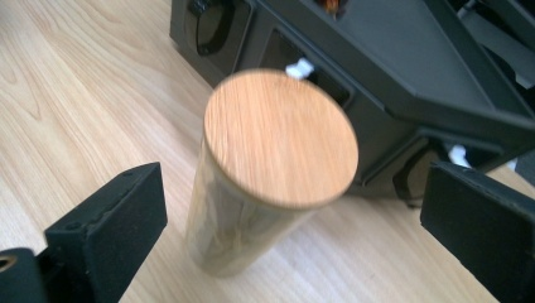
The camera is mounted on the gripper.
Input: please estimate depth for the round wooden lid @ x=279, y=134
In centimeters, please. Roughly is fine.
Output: 12cm
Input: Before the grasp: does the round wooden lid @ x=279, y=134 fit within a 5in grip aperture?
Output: Yep
